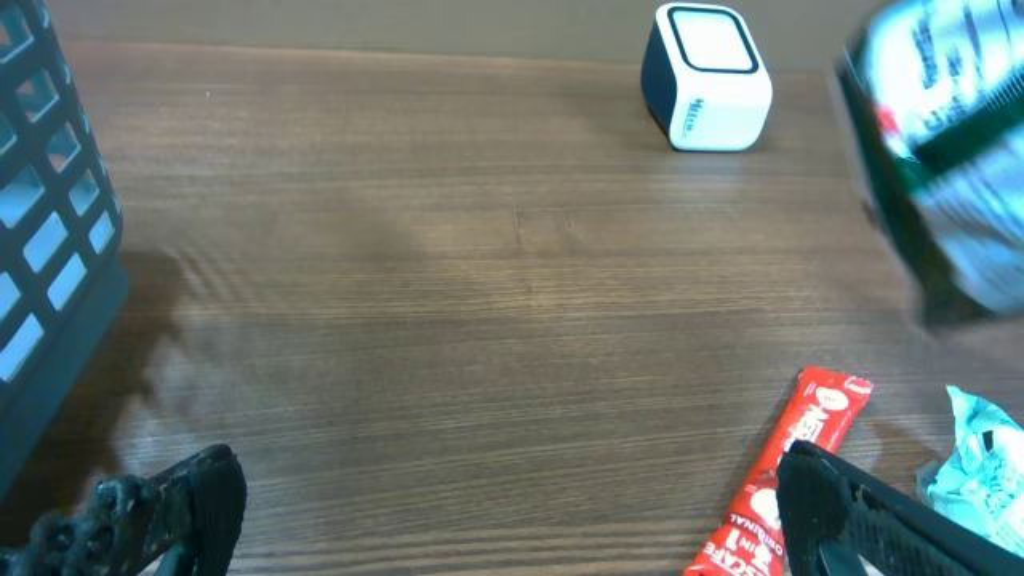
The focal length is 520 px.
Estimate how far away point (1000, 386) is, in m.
0.304
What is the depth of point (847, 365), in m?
0.303
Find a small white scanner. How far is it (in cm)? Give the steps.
Location: (706, 80)
Edge pixels: (642, 77), (768, 77)
Apparent size = 768 - 642 = 126 px
Real size ≈ 11.3 cm
Depth = focal length * real size / apparent size = 520 * 11.3 / 126 = 46.6 cm
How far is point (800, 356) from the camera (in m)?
0.305
